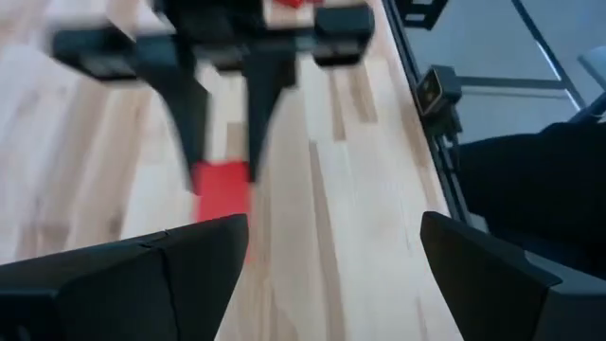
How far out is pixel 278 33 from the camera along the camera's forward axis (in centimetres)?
17.7

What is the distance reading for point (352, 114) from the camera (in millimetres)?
373

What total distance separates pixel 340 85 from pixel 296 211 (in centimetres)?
18.2

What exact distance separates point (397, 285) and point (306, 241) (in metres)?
0.092

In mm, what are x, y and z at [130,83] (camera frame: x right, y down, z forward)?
(-126, -65, 219)

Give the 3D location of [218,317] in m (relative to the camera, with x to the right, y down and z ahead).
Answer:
(-0.024, 0.039, 0.083)

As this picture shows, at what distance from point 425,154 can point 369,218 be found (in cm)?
11.1

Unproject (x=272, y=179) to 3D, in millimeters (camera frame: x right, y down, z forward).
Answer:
(-35, 6, 316)

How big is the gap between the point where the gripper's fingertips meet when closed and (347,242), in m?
0.193

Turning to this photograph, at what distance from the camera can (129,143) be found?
0.316m

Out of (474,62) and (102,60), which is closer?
(102,60)

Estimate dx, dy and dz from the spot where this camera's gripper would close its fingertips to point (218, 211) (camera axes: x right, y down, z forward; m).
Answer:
(-0.059, 0.002, 0.060)

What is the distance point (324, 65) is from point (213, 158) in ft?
0.532

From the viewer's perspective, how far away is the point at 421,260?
0.294 m

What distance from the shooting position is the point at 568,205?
1.692 ft

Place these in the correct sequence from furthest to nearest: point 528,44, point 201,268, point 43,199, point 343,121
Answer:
1. point 528,44
2. point 343,121
3. point 43,199
4. point 201,268

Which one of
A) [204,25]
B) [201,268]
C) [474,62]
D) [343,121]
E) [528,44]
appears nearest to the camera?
[201,268]

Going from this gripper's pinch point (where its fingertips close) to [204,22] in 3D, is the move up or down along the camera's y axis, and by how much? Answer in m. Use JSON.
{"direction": "up", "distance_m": 0.103}

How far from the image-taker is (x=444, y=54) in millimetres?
1776

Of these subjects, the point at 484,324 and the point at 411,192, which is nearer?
the point at 484,324

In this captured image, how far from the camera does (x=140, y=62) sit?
0.170 meters

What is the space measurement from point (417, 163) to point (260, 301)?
222 millimetres

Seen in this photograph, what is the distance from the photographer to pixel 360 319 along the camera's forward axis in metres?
0.263

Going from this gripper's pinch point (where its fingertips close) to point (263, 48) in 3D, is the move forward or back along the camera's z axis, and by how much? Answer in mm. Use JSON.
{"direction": "forward", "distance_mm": 66}

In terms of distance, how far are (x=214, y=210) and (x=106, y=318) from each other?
128mm

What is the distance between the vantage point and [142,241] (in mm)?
68

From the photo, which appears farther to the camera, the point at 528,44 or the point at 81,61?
the point at 528,44
